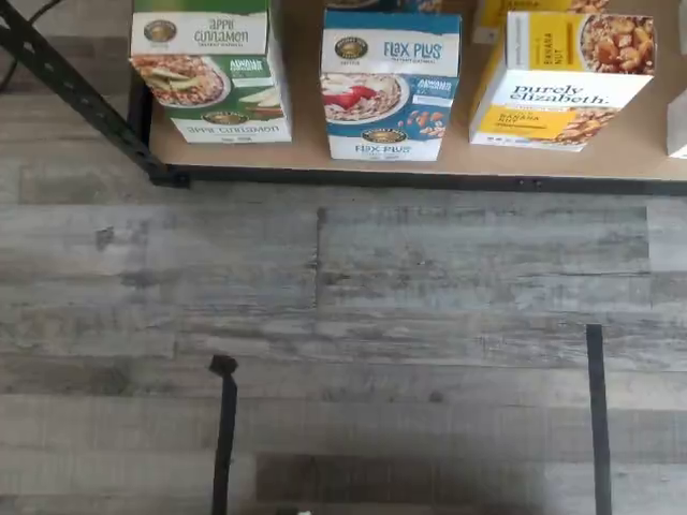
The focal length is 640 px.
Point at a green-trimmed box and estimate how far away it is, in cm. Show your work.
Location: (209, 75)
Endpoints: (135, 71), (282, 71)
Size in pixels = 282 - 135 = 147 px
Physical size: about 13.8 cm
Depth = focal length * physical size / size in pixels = 640 * 13.8 / 147 = 60.1 cm
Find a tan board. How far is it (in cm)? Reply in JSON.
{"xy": [601, 161], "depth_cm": 76.7}
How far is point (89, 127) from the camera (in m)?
0.87
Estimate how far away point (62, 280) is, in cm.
84.4
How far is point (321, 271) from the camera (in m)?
0.83
